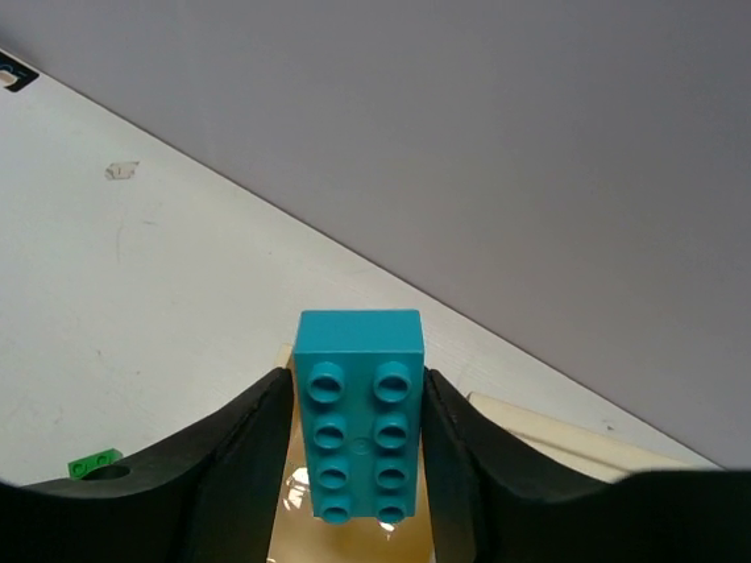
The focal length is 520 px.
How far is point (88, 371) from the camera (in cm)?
40.6
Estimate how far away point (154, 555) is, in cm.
6.1
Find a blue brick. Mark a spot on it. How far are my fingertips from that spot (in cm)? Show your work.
Where the fingertips would meet: at (355, 381), depth ≈ 14.9 cm
Blue brick: at (357, 356), depth ≈ 12.7 cm
Forward = object depth − fingertip depth = 12.7 − 14.9 = -2.2 cm
Right of the fingertips ≈ 0.1 cm
Down from the fingertips ≈ -0.9 cm
Straight-line distance = √(forward² + right² + down²) = √((-2.2)² + 0.1² + (-0.9)²) = 2.4 cm
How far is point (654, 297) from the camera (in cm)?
33.2
